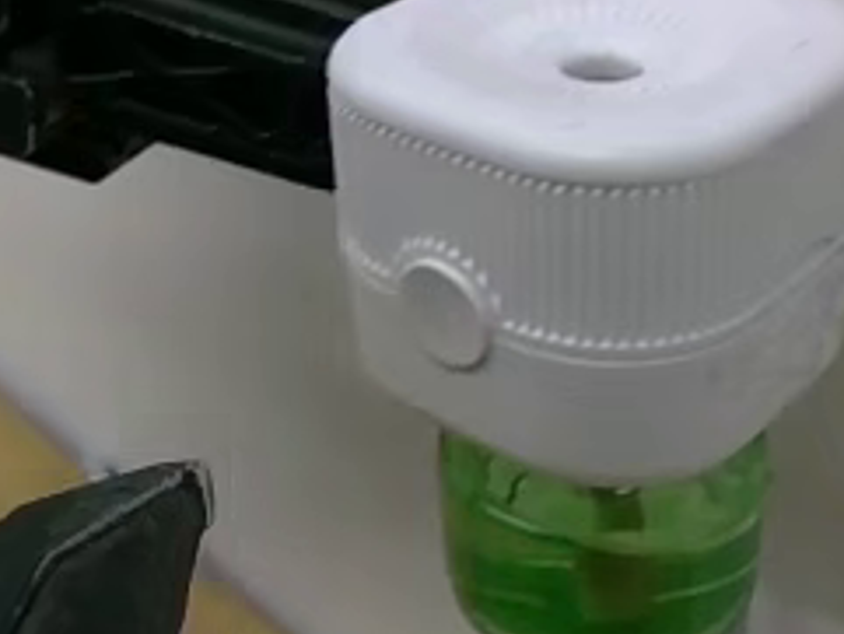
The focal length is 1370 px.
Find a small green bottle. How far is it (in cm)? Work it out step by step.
Pixel: (593, 583)
Edge pixels: (448, 556), (756, 559)
Size in the image = √((756 − 448)² + (559 − 556)²) = 308 px
Real size ≈ 4.2 cm
Distance = focal length × real size ÷ size in the image = 1370 × 4.2 ÷ 308 = 18.7 cm
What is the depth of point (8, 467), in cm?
45.3
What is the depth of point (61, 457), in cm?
45.9
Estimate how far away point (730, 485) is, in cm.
17.7
